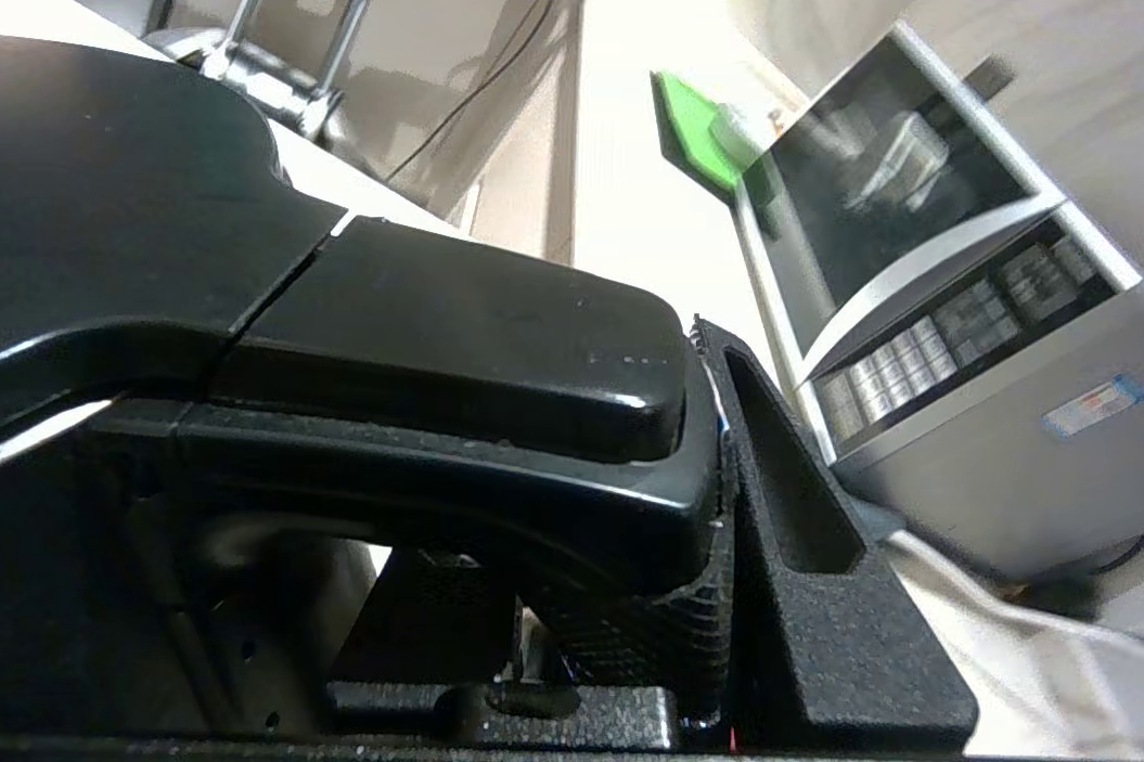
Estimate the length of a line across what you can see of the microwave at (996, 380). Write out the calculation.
True size ≈ 59.7 cm
Edges: (772, 147), (1142, 532)
Size in pixels = √((1142 − 772)² + (532 − 147)²) = 534 px
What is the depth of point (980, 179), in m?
0.61
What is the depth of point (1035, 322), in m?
0.52
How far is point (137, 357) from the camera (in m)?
0.06
